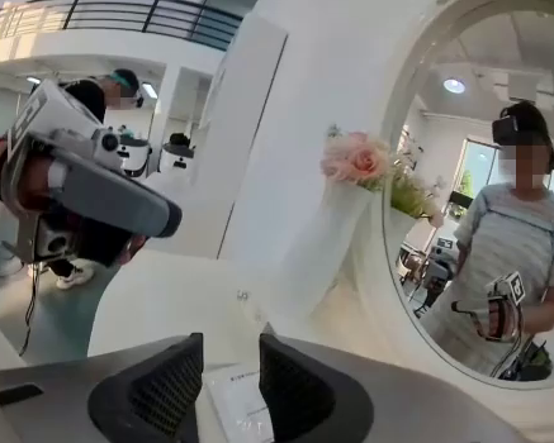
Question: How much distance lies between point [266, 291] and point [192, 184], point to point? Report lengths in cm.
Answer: 85.4 cm.

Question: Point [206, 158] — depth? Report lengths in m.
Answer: 0.963 m.

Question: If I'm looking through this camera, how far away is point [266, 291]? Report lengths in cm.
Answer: 35.6 cm.

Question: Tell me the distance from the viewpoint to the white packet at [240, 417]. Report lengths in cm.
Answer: 13.7 cm.

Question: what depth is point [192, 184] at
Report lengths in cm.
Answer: 98.9 cm.

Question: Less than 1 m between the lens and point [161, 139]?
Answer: No.

